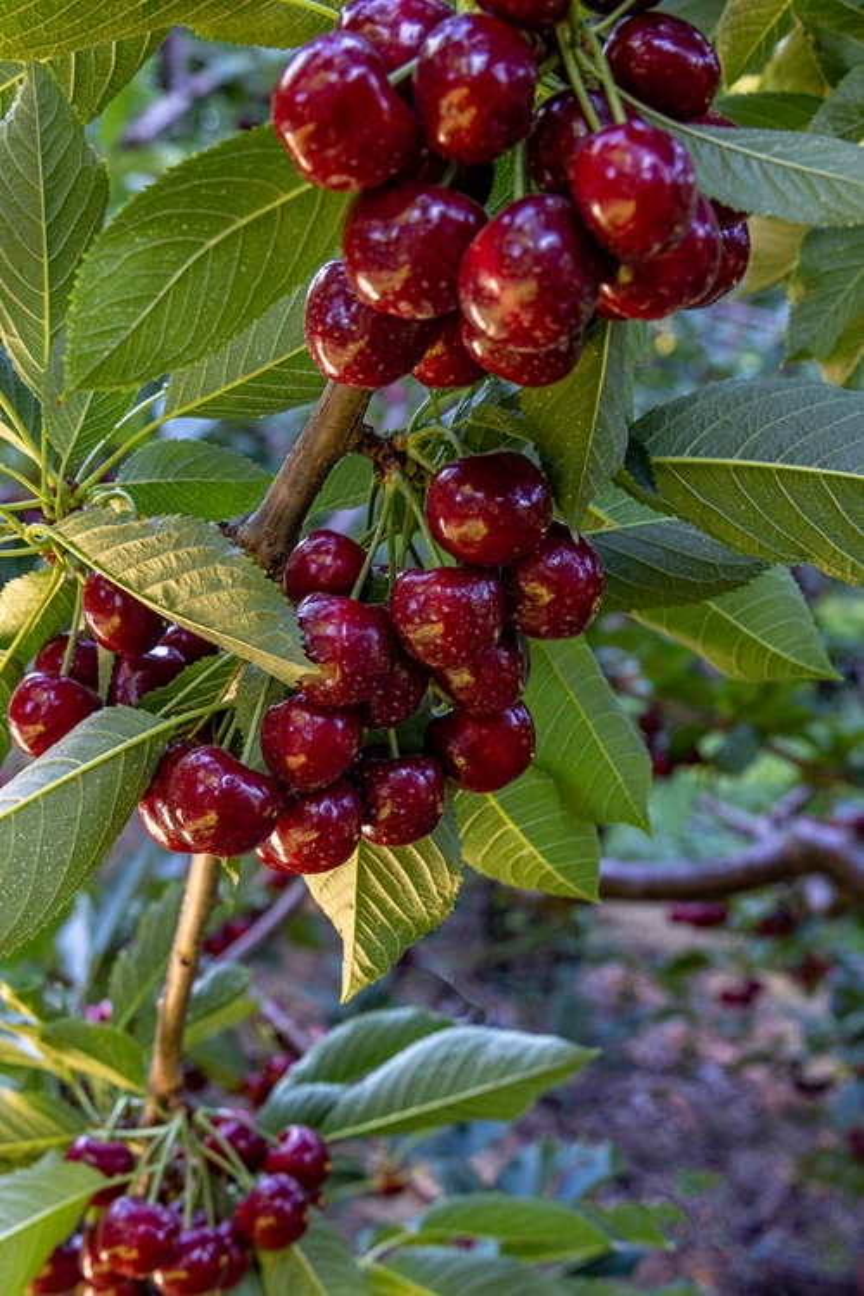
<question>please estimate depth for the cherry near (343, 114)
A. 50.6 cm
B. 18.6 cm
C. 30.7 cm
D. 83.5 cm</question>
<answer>C. 30.7 cm</answer>
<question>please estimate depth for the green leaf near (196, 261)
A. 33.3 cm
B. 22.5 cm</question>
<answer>A. 33.3 cm</answer>
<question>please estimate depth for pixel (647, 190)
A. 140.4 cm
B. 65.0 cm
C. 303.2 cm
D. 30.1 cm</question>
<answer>D. 30.1 cm</answer>
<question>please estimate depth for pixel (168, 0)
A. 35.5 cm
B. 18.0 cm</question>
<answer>A. 35.5 cm</answer>
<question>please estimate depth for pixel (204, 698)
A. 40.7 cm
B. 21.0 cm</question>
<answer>A. 40.7 cm</answer>
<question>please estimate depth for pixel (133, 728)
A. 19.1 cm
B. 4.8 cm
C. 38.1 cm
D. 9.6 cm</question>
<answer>C. 38.1 cm</answer>
